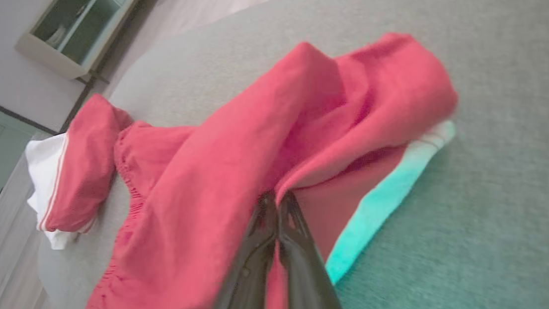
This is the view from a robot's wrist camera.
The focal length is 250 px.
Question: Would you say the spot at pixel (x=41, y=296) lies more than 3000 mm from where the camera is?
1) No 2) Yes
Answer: 1

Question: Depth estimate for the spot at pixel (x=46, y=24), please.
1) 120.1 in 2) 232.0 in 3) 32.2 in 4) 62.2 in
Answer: 4

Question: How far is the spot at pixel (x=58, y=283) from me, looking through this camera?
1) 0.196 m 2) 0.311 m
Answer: 2

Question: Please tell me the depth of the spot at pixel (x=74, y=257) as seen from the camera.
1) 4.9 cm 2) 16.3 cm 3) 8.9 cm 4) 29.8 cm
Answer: 4

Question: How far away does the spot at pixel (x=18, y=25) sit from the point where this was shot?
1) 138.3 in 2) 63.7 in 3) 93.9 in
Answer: 2

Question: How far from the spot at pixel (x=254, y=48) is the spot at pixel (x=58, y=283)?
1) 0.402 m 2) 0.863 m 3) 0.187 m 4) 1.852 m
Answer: 1

